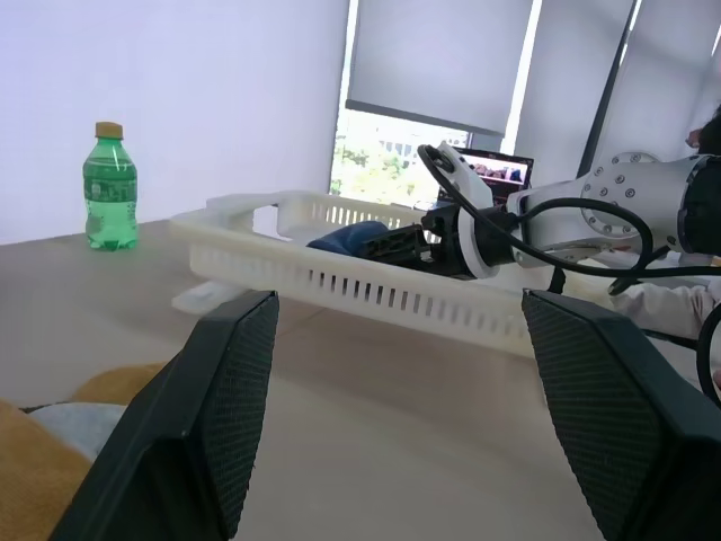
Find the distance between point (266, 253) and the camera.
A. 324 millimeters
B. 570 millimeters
A.

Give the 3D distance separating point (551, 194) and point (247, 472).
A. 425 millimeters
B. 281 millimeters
B.

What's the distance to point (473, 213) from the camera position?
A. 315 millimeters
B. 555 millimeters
A.

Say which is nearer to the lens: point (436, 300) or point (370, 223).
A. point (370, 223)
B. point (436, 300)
B.

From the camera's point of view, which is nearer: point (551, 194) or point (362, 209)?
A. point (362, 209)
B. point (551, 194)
B.

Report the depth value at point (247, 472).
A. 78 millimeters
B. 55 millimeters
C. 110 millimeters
A.

